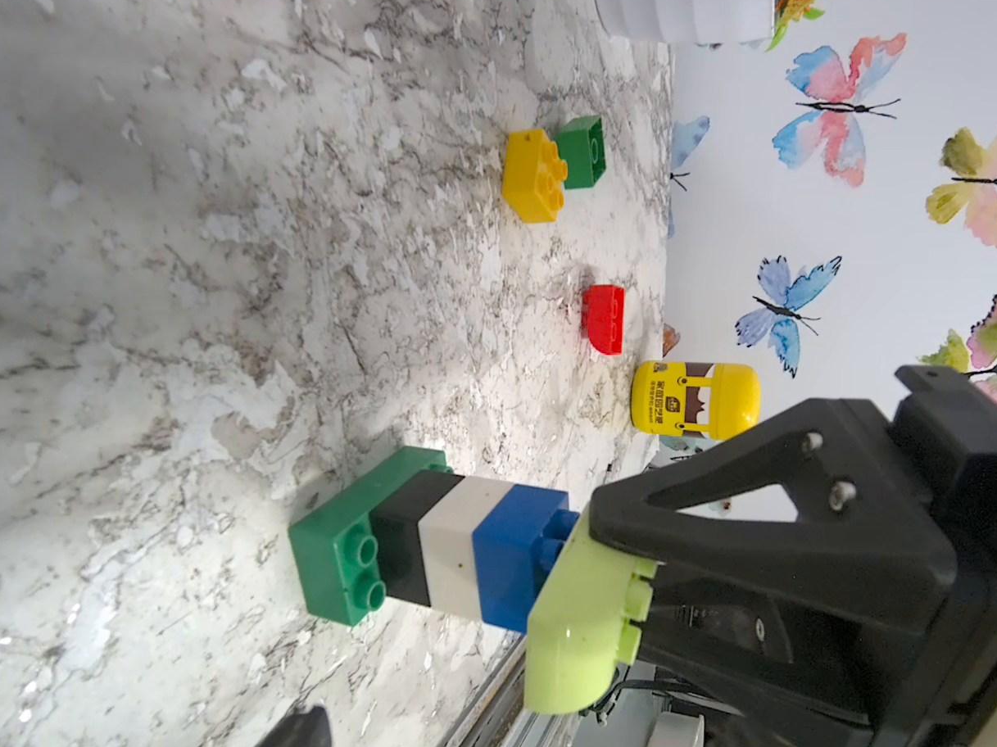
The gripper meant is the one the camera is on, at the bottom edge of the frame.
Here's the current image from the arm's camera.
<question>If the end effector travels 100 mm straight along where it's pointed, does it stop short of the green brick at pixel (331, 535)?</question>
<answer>no</answer>
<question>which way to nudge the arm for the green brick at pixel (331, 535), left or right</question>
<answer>left</answer>
